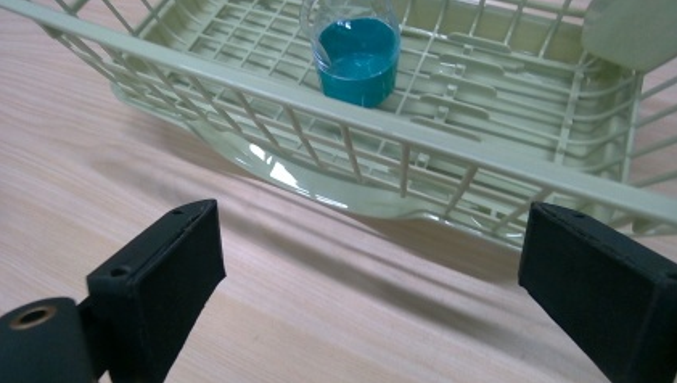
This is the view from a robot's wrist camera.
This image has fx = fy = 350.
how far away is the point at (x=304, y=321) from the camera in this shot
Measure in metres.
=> 0.25
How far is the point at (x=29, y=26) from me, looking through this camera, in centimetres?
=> 41
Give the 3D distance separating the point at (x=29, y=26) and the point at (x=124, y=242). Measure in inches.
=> 13
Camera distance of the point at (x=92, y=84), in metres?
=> 0.36
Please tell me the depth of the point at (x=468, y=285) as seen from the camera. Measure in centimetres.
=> 25
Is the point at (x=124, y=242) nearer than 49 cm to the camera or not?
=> Yes.
